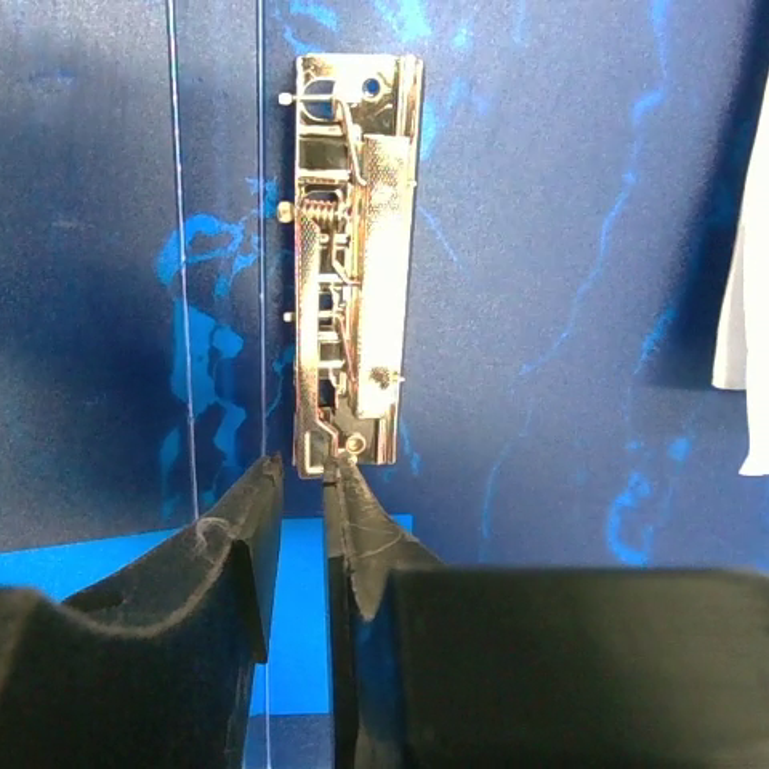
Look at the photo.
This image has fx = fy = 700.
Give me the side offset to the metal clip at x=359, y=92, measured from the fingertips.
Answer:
0.014m right
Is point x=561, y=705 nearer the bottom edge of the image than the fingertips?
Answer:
yes
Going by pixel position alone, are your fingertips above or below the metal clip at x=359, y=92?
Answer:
below
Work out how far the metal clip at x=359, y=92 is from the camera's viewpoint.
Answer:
0.151m
